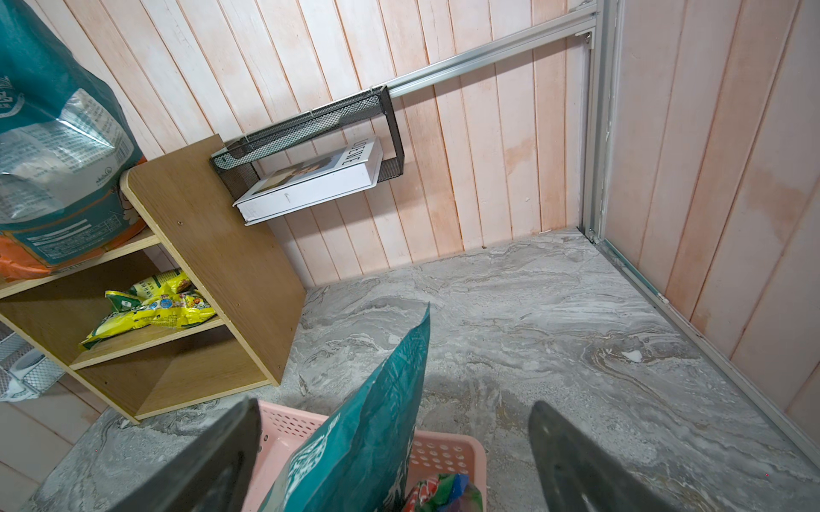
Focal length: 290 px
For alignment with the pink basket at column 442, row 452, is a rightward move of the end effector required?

Yes

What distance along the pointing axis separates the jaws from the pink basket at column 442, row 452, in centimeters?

13.3 cm

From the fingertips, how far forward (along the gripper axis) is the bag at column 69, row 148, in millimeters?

259 mm

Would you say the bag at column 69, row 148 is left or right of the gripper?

Left

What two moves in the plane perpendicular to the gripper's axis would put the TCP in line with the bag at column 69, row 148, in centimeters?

35.4 cm to the left / 4.4 cm up

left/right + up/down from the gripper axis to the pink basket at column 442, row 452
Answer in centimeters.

5.4 cm to the right / 24.5 cm down

